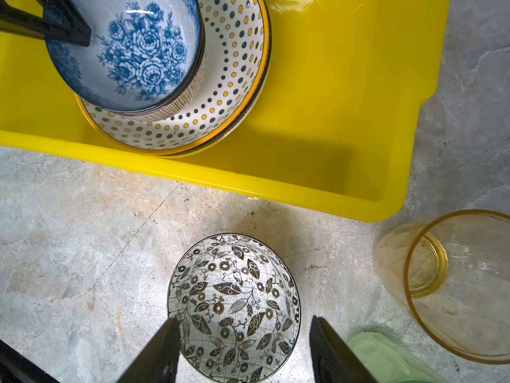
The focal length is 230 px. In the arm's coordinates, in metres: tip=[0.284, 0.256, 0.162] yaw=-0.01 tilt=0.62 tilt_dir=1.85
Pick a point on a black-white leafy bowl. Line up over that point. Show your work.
Black-white leafy bowl: pixel (233, 301)
Going straight down, the gripper lands at: (268, 271)
Error right in the image ≈ -0.039 m
Error up in the image ≈ -0.031 m
Image right, in the arm's axes = (cos(yaw), sin(yaw)) = (cos(-0.01), sin(-0.01)) = (1.000, -0.010)
Image up, in the arm's axes = (-sin(yaw), cos(yaw)) = (0.010, 1.000)
Move = error right × image right + error up × image up = -0.039 × (1.000, -0.010) + (-0.031) × (0.010, 1.000) = (-0.039, -0.031) m
Goal = tip + move = (0.284, 0.256) + (-0.039, -0.031) = (0.245, 0.225) m
Distance to move = √((-0.039)² + (-0.031)²) = 0.050 m
Lined up to begin with (within 0.02 m)? 0.050 ≥ 0.02, so no
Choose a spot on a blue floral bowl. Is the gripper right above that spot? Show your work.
Blue floral bowl: pixel (136, 72)
Going straight down, the gripper lands at: (268, 271)
Error right in the image ≈ -0.111 m
Error up in the image ≈ 0.171 m
Image right, in the arm's axes = (cos(yaw), sin(yaw)) = (cos(-0.01), sin(-0.01)) = (1.000, -0.010)
Image up, in the arm's axes = (-sin(yaw), cos(yaw)) = (0.010, 1.000)
Move = error right × image right + error up × image up = -0.111 × (1.000, -0.010) + 0.171 × (0.010, 1.000) = (-0.109, 0.172) m
Goal = tip + move = (0.284, 0.256) + (-0.109, 0.172) = (0.175, 0.428) m
Distance to move = √((-0.109)² + 0.172²) = 0.204 m
Lined up (within 0.02 m)? 0.204 ≥ 0.02, so no
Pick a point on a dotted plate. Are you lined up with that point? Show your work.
Dotted plate: pixel (235, 20)
Going straight down, the gripper lands at: (268, 271)
Error right in the image ≈ -0.028 m
Error up in the image ≈ 0.242 m
Image right, in the arm's axes = (cos(yaw), sin(yaw)) = (cos(-0.01), sin(-0.01)) = (1.000, -0.010)
Image up, in the arm's axes = (-sin(yaw), cos(yaw)) = (0.010, 1.000)
Move = error right × image right + error up × image up = -0.028 × (1.000, -0.010) + 0.242 × (0.010, 1.000) = (-0.026, 0.242) m
Goal = tip + move = (0.284, 0.256) + (-0.026, 0.242) = (0.258, 0.498) m
Distance to move = √((-0.026)² + 0.242²) = 0.243 m
Lined up (within 0.02 m)? 0.243 ≥ 0.02, so no
